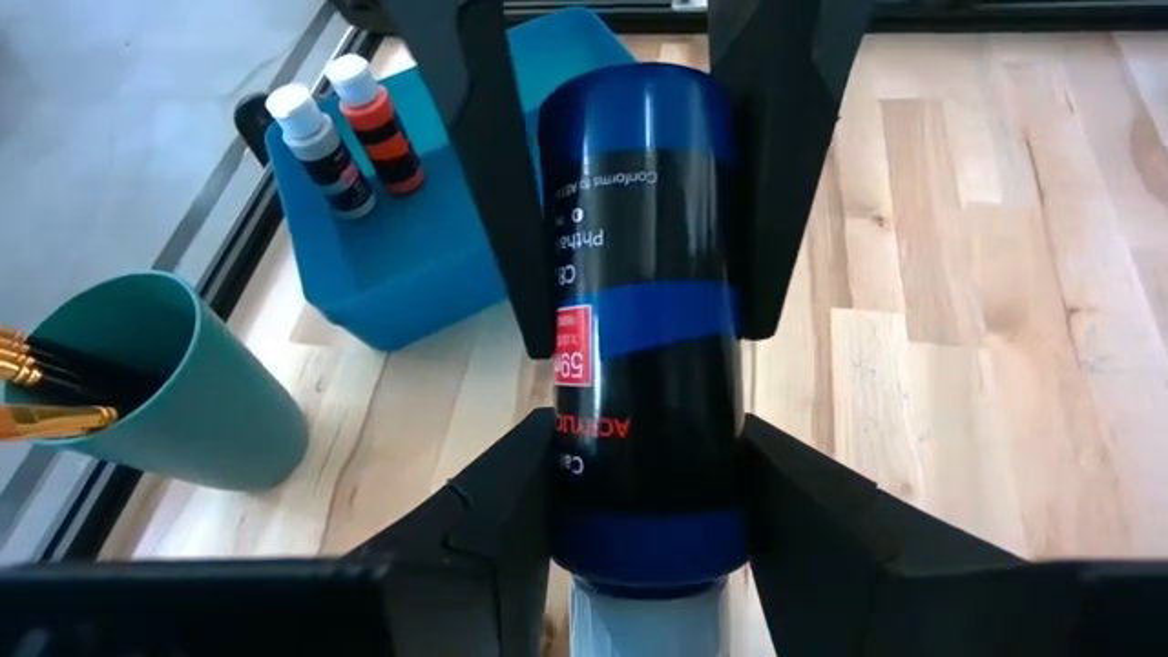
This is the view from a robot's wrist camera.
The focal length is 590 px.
Which side of the teal cup do I nudge, left or right, so it ends up farther from the middle of the image?
(1) right
(2) left
Answer: (1) right
If the picture were mirrored top-to-bottom, would the bottle at [314, 143] then sit nearer the bottom edge than the teal cup?
(1) yes
(2) no
Answer: (1) yes
A person stands in front of the camera, facing it. Which of their hands, left or right, is nearer to the teal cup?
(1) left
(2) right
Answer: (2) right
